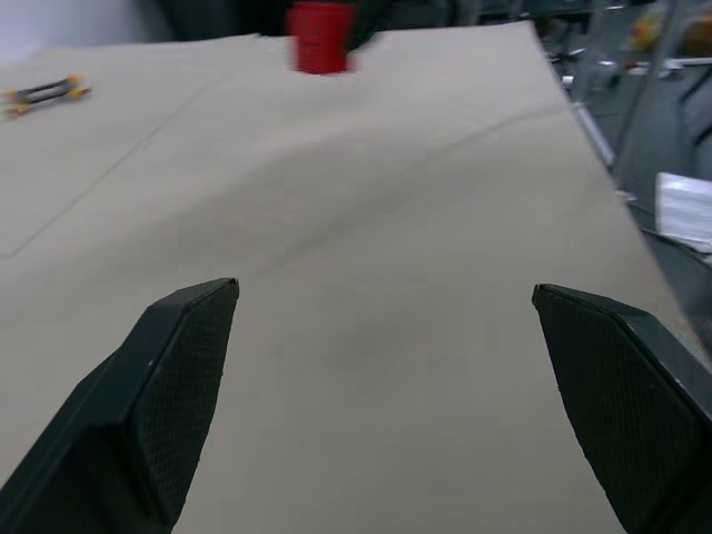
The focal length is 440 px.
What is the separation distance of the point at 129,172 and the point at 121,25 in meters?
0.662

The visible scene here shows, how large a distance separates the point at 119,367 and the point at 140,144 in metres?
0.440

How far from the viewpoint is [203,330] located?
0.078 m

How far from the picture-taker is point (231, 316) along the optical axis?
10.0cm

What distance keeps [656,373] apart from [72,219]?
387 millimetres

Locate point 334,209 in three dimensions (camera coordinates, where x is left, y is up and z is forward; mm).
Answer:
(15, 41, 305)

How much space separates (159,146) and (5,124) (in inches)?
10.14

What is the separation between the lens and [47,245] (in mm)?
316

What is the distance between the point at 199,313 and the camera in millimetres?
78

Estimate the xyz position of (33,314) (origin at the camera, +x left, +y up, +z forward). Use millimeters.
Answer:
(195, -28, 262)

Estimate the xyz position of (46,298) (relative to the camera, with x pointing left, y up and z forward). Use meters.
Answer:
(0.194, -0.019, 0.271)

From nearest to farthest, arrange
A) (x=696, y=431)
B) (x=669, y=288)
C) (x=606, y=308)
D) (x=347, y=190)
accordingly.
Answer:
(x=696, y=431)
(x=606, y=308)
(x=669, y=288)
(x=347, y=190)

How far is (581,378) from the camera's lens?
0.081 m

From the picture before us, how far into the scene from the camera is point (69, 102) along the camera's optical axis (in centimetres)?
56.3

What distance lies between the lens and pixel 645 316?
7.4 centimetres

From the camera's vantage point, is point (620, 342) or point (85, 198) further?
point (85, 198)

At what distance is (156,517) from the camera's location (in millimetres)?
65

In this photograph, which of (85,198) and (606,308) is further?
(85,198)

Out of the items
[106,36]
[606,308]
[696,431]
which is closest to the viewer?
[696,431]

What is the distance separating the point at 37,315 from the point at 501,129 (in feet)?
1.213

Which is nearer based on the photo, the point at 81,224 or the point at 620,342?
the point at 620,342

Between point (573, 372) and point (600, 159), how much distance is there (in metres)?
0.296

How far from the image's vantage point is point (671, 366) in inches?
2.48
